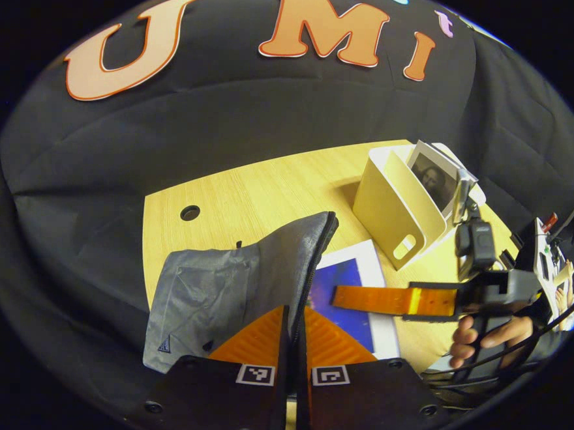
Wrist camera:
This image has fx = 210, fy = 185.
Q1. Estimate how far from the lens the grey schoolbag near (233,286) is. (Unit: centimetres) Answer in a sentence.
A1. In camera coordinates, the grey schoolbag near (233,286) has a depth of 36.3 centimetres.

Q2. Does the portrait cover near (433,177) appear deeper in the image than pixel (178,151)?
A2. no

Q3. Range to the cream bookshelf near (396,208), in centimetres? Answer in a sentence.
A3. The cream bookshelf near (396,208) is at a depth of 38.3 centimetres.

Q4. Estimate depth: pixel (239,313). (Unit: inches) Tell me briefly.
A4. Pixel (239,313) is at a depth of 12.9 inches.

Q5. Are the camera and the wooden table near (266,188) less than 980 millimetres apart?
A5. yes

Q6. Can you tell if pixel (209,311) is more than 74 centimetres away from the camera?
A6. no

